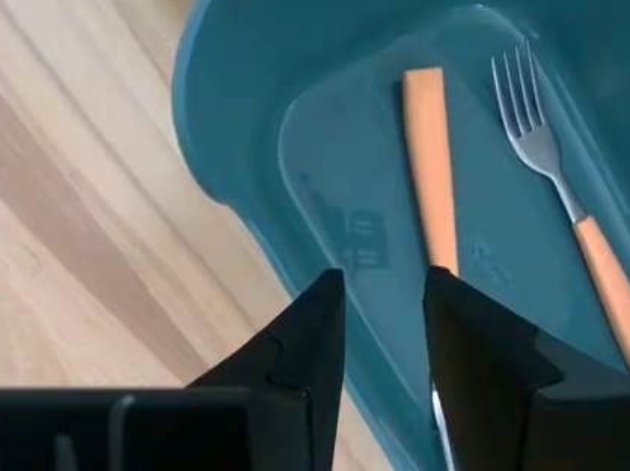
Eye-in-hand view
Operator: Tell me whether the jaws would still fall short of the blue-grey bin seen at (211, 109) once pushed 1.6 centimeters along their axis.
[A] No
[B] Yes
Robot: [B]
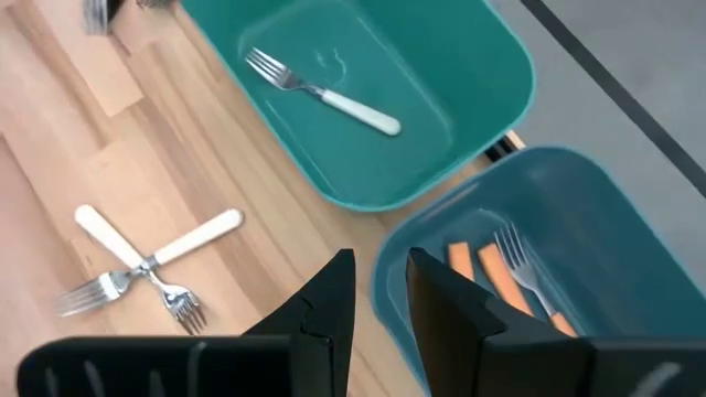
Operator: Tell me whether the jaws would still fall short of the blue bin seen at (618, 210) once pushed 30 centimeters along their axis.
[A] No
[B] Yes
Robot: [A]
